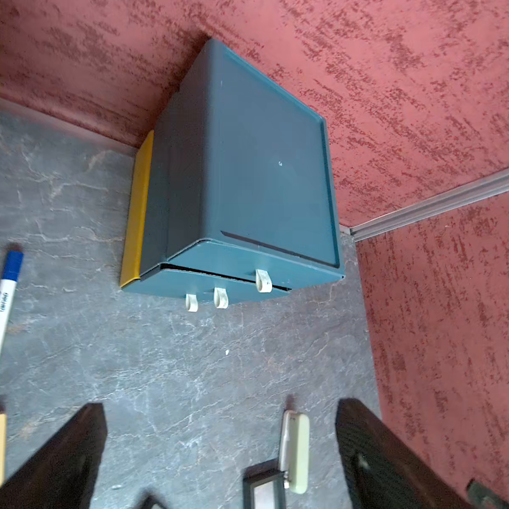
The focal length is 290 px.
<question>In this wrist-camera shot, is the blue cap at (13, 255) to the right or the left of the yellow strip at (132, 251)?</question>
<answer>Left</answer>
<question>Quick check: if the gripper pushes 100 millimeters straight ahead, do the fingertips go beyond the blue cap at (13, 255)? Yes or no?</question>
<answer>No</answer>
